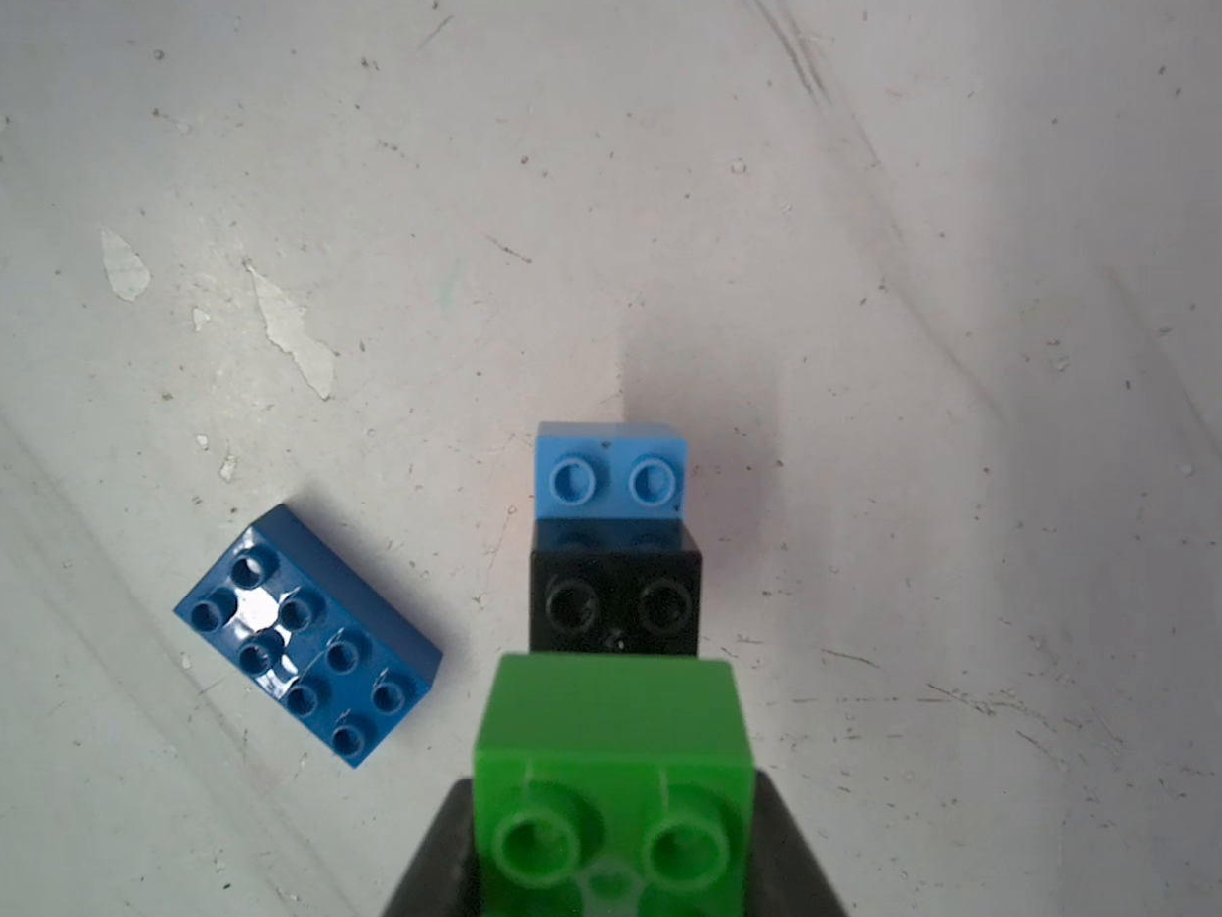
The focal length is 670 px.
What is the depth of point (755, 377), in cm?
19.5
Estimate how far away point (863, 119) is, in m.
0.185
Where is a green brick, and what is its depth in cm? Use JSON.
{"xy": [610, 741], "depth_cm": 7.3}
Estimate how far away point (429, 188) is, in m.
0.181
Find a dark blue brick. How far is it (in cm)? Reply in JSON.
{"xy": [281, 605], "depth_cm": 17.4}
